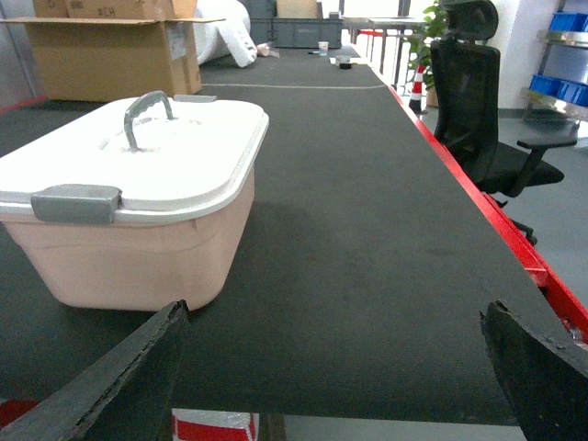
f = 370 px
1. By how much should the gripper move forward to bring its tips level with the box @ column 121, row 227? Measure in millimeters.
197 millimetres
2. Is the box @ column 121, row 227 leftward or rightward of the gripper?
Left
